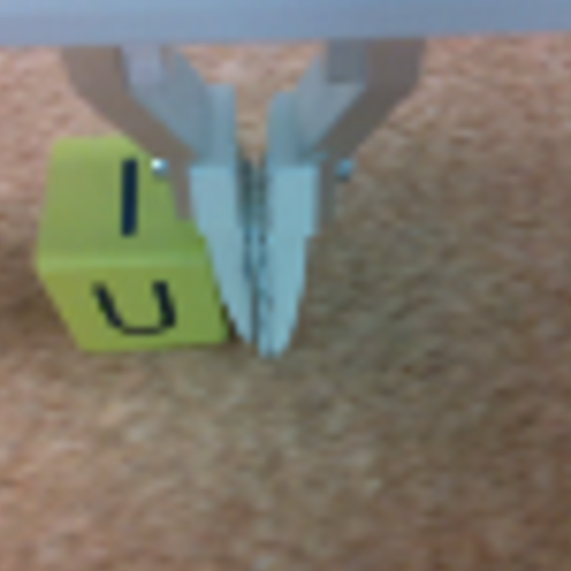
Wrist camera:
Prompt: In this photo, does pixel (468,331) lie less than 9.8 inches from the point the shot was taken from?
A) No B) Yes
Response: B

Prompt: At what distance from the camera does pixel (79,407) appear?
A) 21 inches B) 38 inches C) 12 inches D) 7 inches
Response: D

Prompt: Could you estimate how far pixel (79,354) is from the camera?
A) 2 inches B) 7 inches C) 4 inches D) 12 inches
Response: B

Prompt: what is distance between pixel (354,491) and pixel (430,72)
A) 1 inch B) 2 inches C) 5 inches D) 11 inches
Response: C

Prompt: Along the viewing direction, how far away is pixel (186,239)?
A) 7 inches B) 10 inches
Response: A

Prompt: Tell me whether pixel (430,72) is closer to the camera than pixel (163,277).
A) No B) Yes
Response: A

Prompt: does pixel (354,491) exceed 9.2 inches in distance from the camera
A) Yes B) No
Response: B

